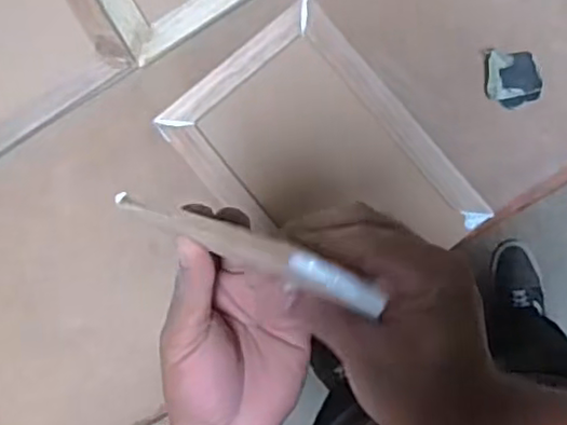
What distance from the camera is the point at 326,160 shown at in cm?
72.0

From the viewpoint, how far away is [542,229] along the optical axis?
141.1 cm

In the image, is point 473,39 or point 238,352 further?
point 473,39

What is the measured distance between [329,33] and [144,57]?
192 mm

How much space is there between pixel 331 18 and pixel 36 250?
15.31 inches

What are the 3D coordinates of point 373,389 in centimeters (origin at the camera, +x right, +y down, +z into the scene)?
(4.2, 8.3, 31.5)

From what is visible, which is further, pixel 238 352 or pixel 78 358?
pixel 78 358

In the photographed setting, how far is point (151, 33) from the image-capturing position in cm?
72.9

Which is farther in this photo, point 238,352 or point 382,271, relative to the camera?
point 238,352

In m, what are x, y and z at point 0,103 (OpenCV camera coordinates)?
(-0.290, -0.112, 0.743)

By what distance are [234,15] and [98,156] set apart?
203 millimetres

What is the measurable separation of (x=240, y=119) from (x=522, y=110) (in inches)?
11.56

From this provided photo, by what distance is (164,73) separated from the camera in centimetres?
73.0

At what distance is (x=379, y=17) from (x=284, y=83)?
12.0cm

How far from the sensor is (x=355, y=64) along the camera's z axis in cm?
70.7

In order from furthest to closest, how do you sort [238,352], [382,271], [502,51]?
[502,51], [238,352], [382,271]

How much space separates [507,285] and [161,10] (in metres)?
0.929

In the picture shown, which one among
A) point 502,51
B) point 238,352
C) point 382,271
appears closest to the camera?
point 382,271

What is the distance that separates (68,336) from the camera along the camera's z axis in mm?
751

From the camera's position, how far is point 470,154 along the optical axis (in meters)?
0.710

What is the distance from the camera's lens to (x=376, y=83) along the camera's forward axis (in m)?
0.705

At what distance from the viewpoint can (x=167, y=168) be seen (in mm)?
748

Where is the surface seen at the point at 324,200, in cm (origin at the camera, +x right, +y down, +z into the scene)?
(4.4, -1.3, 71.8)
